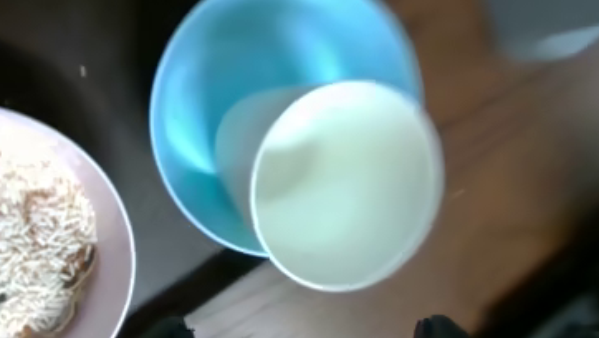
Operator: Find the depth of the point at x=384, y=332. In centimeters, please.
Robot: 31.8 centimeters
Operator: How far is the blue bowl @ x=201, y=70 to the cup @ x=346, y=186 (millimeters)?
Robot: 83 millimeters
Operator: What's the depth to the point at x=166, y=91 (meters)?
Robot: 0.209 meters
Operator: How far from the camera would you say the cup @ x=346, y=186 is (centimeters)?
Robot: 21.1 centimeters
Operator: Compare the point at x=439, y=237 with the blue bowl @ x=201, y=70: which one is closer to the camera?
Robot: the blue bowl @ x=201, y=70
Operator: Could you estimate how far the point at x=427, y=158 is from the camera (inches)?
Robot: 7.6 inches
